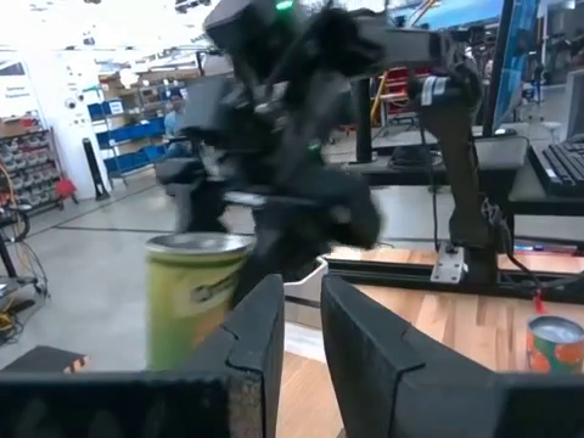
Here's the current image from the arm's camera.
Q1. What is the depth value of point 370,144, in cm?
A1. 122.0

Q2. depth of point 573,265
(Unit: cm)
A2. 76.3

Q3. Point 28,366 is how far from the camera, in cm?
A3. 216.8

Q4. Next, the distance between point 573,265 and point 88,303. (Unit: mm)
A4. 2972

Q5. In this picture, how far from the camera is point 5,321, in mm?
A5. 2634

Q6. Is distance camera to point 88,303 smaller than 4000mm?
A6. yes

